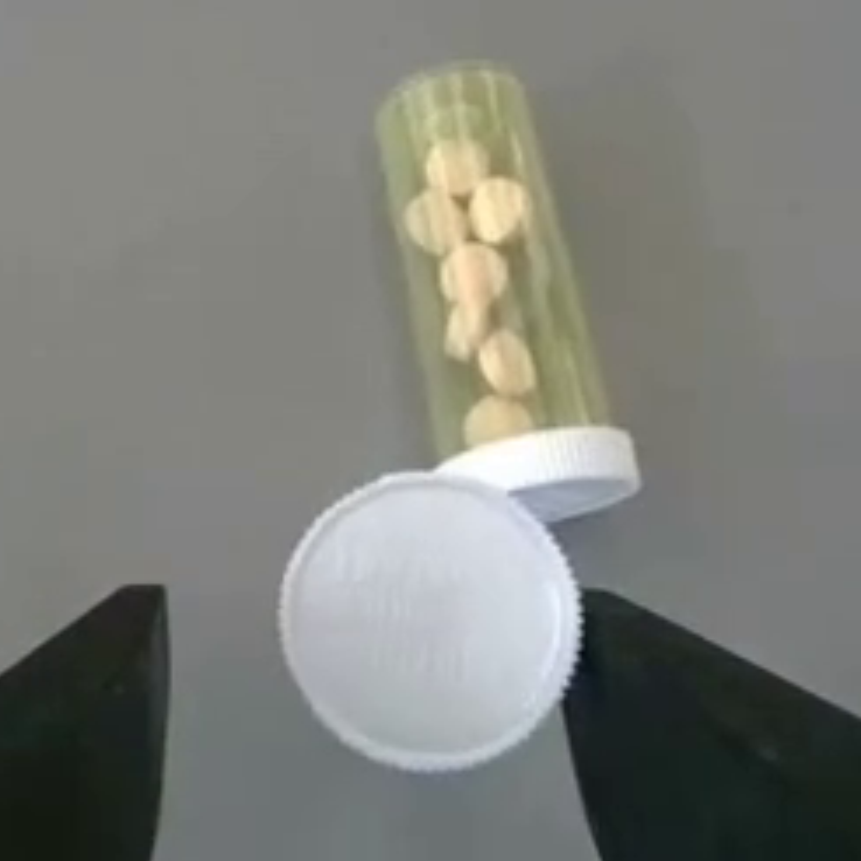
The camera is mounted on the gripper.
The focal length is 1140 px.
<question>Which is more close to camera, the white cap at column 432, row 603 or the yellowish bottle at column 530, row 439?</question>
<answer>The nearer one is the white cap.</answer>
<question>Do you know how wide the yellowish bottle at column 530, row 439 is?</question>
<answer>I'd estimate 23 mm.</answer>
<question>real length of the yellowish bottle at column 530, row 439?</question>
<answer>My estimate is 68 mm.</answer>
